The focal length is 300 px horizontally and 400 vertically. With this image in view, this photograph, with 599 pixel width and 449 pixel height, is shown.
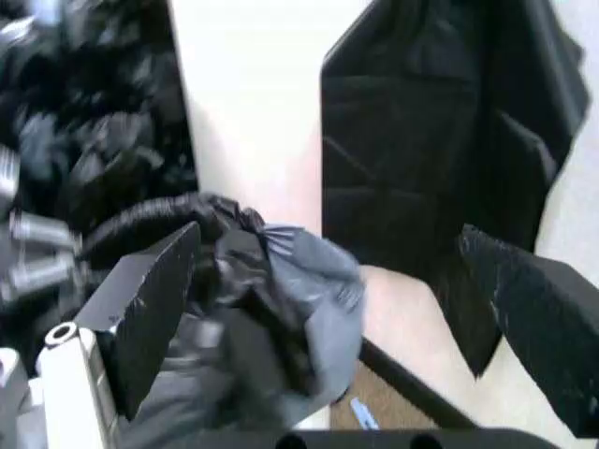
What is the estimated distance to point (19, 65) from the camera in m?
0.667

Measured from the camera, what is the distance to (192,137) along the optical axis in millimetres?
805

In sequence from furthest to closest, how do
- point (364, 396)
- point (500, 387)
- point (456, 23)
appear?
1. point (364, 396)
2. point (500, 387)
3. point (456, 23)

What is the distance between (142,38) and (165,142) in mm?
207

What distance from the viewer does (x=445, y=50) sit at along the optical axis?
1.090 feet

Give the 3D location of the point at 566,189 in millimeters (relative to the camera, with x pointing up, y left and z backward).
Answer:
(29, -290, -321)

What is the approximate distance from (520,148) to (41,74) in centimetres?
88.8

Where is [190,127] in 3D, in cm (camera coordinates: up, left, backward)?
(19.2, 27.4, -79.4)

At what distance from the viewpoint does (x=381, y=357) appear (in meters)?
0.606

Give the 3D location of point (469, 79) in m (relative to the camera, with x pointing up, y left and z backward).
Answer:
(0.118, -0.187, -0.324)

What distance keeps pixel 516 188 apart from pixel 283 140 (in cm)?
38.9

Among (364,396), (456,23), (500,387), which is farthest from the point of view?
(364,396)

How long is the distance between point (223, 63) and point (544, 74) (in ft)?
1.757

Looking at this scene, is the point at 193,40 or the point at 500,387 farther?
the point at 193,40

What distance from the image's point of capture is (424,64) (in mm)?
347

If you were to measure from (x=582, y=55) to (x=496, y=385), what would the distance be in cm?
34.9

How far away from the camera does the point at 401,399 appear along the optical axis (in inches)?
23.34

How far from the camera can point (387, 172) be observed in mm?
423

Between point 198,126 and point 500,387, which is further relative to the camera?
point 198,126

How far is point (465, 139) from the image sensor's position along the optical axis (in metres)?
0.344

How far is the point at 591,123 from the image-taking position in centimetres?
29.1

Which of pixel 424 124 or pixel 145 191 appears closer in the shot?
pixel 424 124

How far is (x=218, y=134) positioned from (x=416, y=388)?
0.587 metres
